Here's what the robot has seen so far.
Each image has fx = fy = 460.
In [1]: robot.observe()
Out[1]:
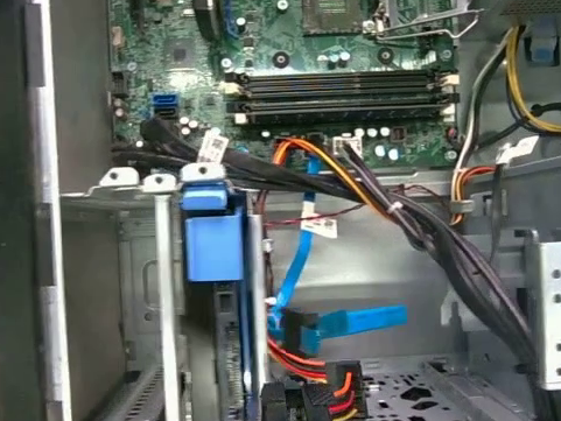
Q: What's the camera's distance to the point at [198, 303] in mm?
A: ~189 millimetres
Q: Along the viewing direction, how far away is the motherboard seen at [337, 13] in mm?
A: ~333 millimetres
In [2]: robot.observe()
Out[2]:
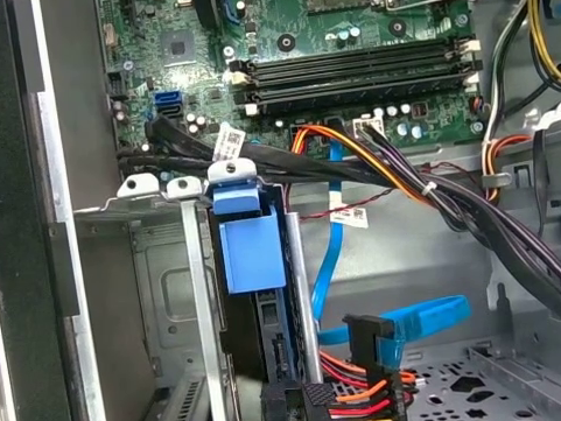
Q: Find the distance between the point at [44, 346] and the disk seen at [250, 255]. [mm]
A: ~74 millimetres
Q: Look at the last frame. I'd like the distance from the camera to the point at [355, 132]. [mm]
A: ~288 millimetres
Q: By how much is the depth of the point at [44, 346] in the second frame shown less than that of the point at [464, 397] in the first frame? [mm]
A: 120 millimetres
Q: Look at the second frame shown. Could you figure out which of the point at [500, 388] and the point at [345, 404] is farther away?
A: The point at [500, 388]
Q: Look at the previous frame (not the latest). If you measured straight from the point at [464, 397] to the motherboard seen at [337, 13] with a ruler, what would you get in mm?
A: ~264 millimetres
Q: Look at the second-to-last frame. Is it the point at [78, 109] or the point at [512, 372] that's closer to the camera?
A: The point at [78, 109]
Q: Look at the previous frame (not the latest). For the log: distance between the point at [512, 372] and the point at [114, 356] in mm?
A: ~250 millimetres
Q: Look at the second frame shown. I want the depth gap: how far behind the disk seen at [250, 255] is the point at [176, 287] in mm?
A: ~149 millimetres
